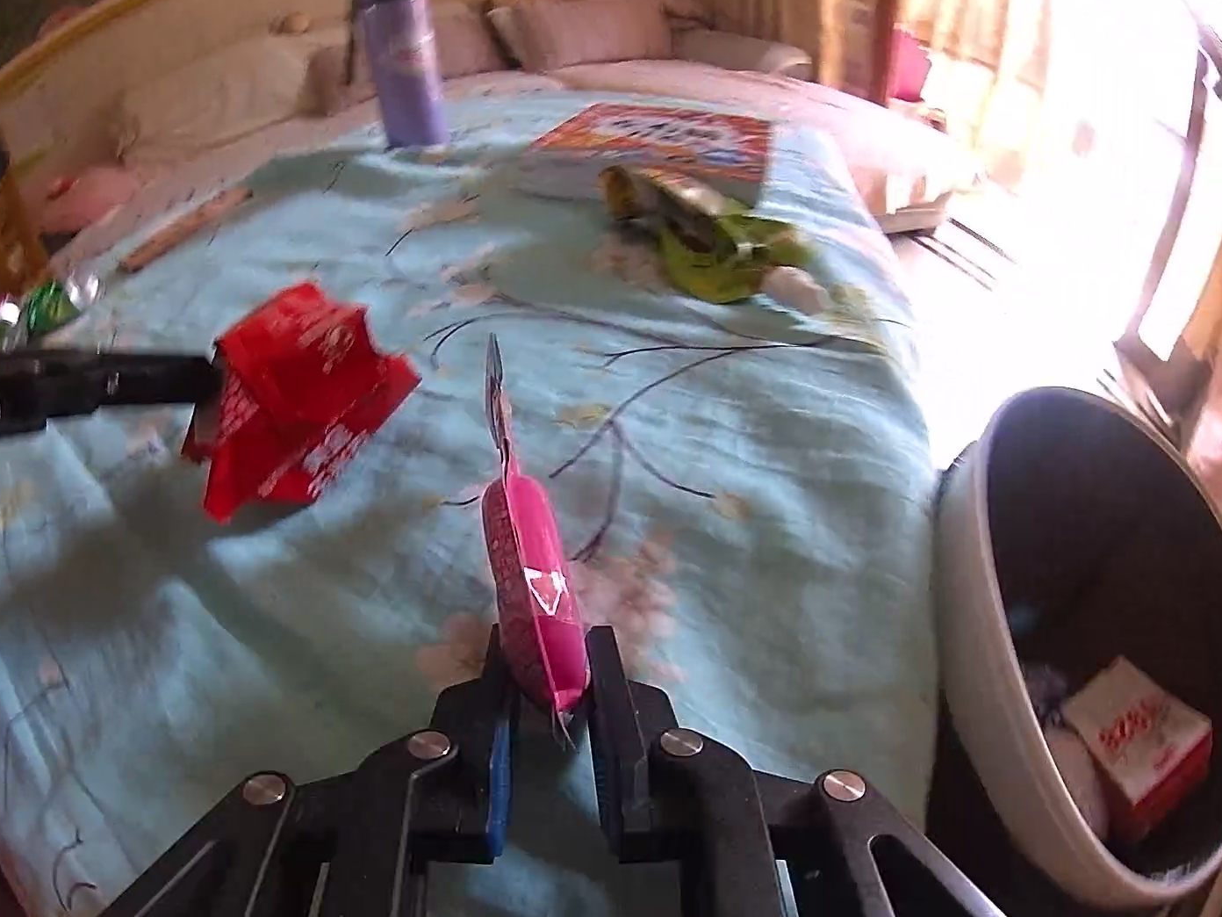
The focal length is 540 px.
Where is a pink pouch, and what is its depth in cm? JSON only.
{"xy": [535, 584], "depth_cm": 10.2}
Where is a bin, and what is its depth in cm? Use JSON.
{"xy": [974, 602], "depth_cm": 10.2}
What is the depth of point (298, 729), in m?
0.12
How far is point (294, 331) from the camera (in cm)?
14.2
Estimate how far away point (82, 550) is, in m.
0.16
